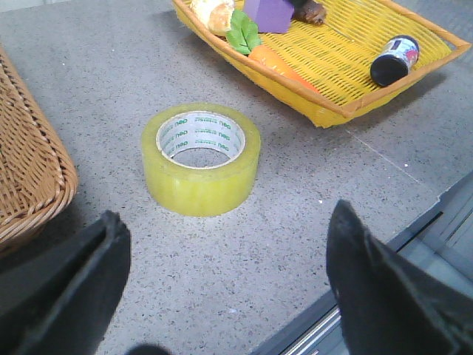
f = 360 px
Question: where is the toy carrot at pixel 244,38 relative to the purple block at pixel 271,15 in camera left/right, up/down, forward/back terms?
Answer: Left 4 centimetres, down 6 centimetres and back 6 centimetres

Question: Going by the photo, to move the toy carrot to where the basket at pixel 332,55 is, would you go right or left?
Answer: Right

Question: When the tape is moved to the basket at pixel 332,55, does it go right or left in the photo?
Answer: Right

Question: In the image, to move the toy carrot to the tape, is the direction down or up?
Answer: Down

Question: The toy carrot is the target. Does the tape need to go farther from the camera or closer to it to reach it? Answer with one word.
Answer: Farther

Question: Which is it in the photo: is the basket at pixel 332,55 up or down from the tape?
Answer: Up

